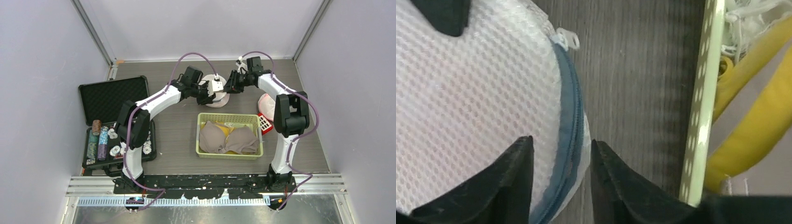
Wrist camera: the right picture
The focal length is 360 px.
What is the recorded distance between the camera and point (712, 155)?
0.225 metres

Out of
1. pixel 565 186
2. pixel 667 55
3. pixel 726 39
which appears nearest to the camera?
pixel 565 186

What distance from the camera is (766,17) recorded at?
22.8cm

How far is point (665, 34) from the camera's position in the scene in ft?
0.833

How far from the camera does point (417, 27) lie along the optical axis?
15.0 centimetres

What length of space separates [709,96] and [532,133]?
83mm

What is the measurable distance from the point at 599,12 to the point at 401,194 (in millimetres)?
176

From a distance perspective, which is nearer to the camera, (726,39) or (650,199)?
(650,199)

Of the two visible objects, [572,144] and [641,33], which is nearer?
[572,144]

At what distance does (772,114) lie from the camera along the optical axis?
0.693 feet

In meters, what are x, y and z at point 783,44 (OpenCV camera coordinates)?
(0.109, -0.039, 0.212)

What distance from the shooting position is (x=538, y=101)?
5.82 inches

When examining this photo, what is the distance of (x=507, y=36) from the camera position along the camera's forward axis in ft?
0.489

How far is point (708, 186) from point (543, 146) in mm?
124

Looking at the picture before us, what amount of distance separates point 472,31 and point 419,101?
40mm

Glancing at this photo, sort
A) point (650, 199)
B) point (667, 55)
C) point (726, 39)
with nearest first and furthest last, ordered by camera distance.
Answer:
point (650, 199) → point (726, 39) → point (667, 55)

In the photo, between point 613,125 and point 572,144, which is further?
point 613,125

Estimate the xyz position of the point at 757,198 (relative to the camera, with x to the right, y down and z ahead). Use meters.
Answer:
(0.016, 0.008, 0.036)

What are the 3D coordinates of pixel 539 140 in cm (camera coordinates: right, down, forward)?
(-2.3, 1.2, 14.7)

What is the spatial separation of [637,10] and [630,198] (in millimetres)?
196

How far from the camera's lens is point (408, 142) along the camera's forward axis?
0.509 ft

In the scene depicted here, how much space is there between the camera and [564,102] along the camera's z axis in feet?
0.485
